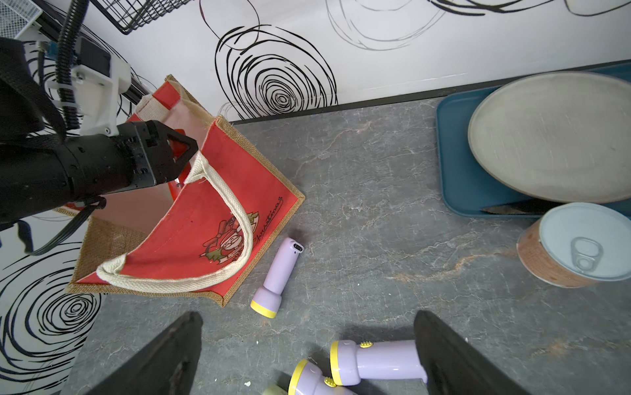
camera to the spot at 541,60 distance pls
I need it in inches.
14.6 in.

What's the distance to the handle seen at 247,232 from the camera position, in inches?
Around 11.4 in.

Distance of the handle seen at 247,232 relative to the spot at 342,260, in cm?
My estimate is 17.0 cm.

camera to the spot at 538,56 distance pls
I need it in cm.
36.7 cm.

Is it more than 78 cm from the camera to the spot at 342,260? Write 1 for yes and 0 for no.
0

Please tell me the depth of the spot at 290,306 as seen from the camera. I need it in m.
Looks like 0.375 m.

